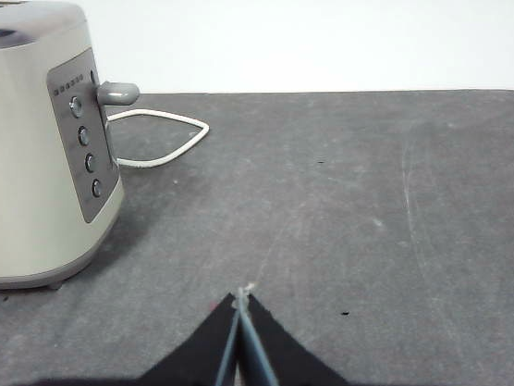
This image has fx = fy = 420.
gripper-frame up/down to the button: up by 0.041 meters
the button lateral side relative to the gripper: left
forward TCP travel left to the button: 0.179 meters
